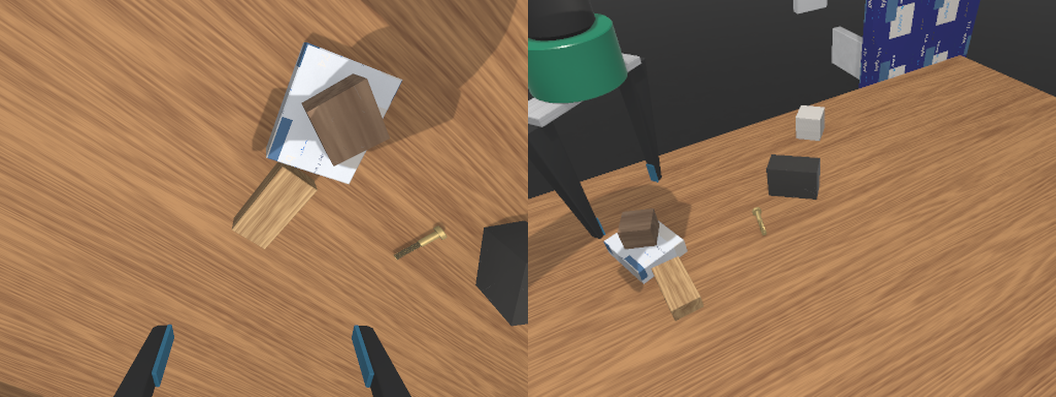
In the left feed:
Checking: how far is the bolt at (423, 242) from my camera right now? Give it in mm. Return JSON.

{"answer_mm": 243}

Checking: how far is point (152, 93) from my camera right now? Give it in mm. Return JSON.

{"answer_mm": 198}

Checking: how far is the box at (295, 123) from my camera right now? Give it in mm. Return JSON.

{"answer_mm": 185}

Checking: how far is the block at (273, 203) from my camera right now? Give it in mm. Return JSON.

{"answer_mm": 215}

Checking: how far is point (188, 285) from my camera right now? Give it in mm. Return JSON.

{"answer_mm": 277}

